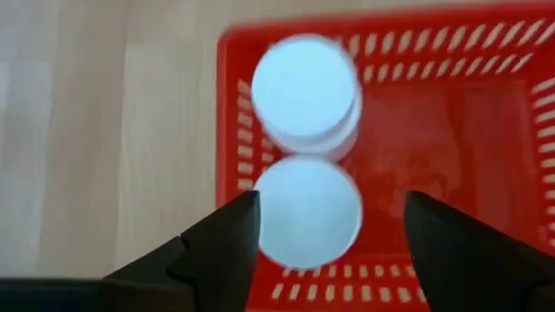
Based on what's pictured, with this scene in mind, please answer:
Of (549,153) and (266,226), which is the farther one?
(549,153)

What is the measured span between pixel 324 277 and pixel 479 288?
0.09m

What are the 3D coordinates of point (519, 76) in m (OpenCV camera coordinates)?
(0.115, -0.038, 0.169)

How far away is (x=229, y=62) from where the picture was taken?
0.14 meters

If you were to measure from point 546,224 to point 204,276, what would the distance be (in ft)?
0.54

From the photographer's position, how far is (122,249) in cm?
19.7

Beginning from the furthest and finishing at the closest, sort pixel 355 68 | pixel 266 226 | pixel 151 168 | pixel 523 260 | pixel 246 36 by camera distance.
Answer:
1. pixel 151 168
2. pixel 355 68
3. pixel 246 36
4. pixel 266 226
5. pixel 523 260

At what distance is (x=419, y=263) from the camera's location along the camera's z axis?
0.09 meters

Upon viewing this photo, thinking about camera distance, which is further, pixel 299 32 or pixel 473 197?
pixel 473 197

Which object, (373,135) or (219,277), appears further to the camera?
(373,135)

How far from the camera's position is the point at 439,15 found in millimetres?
135

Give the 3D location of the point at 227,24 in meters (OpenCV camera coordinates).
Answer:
(-0.028, -0.074, 0.203)

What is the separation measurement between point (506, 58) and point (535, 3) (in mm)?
34

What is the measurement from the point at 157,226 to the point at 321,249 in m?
0.11

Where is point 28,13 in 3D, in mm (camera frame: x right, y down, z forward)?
(-154, -89, 226)

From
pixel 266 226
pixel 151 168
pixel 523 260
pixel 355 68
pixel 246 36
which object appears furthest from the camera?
pixel 151 168

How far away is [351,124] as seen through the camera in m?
0.13

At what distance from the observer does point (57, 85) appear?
0.710 feet

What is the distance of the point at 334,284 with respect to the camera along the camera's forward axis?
146 millimetres

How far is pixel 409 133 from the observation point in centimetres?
17.8

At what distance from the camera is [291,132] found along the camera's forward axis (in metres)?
0.12

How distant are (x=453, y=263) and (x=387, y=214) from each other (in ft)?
0.34

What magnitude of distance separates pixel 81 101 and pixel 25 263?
0.308 ft
